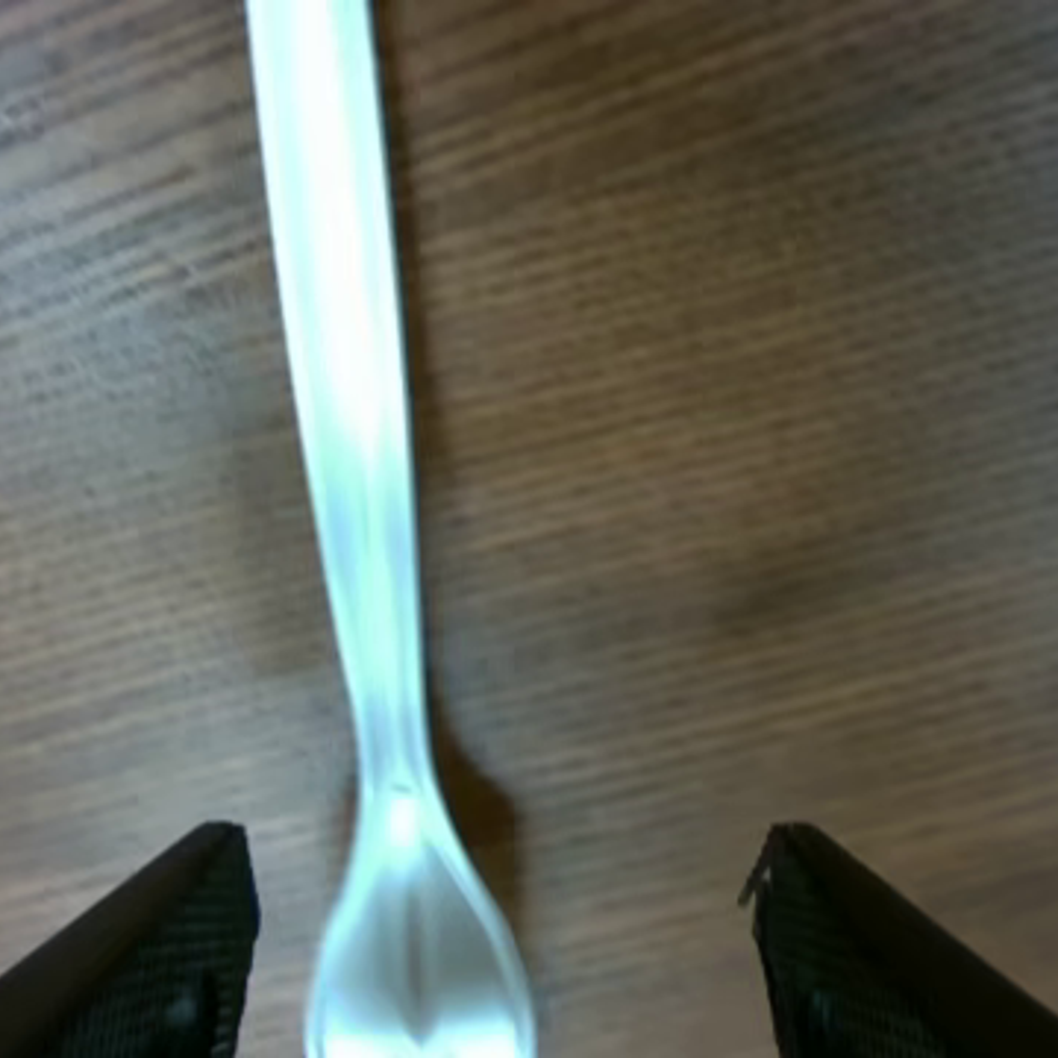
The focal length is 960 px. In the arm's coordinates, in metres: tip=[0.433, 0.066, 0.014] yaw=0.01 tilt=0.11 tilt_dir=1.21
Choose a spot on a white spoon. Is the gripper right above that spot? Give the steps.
White spoon: at (418, 983)
Where the gripper would land: (500, 723)
Gap right in the picture: about -0.010 m
Gap up in the picture: about -0.025 m
Picture right, in the arm's axes = (cos(yaw), sin(yaw)) = (cos(0.01), sin(0.01)) = (1.000, 0.010)
Picture up, in the arm's axes = (-sin(yaw), cos(yaw)) = (-0.010, 1.000)
Move = gap right * picture right + gap up * picture up = -0.010 * (1.000, 0.010) + (-0.025) * (-0.010, 1.000) = (-0.010, -0.025) m
New position = tip + move = (0.433, 0.066) + (-0.010, -0.025) = (0.423, 0.041) m
Distance to move = sqrt((-0.010)^2 + (-0.025)^2) = 0.027 m
Lined up (within 0.02 m)? 0.027 >= 0.02, so no
